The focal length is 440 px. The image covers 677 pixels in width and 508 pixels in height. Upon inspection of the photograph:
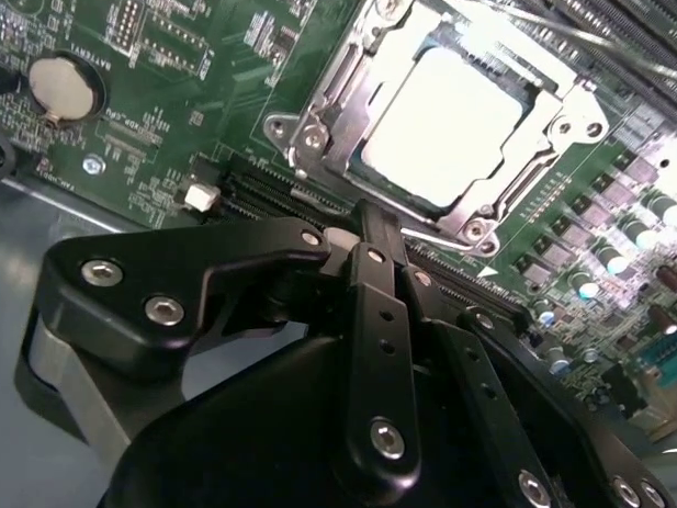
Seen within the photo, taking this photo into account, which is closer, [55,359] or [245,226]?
[55,359]

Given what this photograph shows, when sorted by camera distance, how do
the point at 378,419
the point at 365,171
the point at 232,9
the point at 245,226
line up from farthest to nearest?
the point at 365,171, the point at 232,9, the point at 245,226, the point at 378,419

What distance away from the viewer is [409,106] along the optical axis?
13.9 cm

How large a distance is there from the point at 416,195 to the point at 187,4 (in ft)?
0.319

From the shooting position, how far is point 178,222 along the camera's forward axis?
0.528 feet

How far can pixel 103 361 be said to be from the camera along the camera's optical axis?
69 millimetres

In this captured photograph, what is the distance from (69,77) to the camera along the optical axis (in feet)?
0.453

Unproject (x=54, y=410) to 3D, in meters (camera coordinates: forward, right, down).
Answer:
(0.079, -0.052, 0.029)

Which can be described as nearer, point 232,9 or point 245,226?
point 245,226

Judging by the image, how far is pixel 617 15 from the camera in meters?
0.129

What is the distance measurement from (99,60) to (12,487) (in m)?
0.241

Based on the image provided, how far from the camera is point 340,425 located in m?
0.064

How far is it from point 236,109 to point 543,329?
15.5 cm

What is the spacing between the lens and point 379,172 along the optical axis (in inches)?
6.06

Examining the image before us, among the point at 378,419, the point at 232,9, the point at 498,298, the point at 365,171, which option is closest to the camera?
the point at 378,419

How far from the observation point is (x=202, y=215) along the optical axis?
157 mm

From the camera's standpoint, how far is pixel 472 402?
79 millimetres

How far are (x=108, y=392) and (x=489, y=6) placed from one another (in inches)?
5.49

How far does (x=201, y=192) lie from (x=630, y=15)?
145mm

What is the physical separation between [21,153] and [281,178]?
9.6 centimetres

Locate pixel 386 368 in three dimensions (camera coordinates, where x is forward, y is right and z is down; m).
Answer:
(0.077, 0.009, 0.020)

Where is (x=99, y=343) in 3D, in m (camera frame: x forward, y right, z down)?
(0.068, -0.038, 0.014)

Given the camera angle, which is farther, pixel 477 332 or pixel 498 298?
pixel 498 298
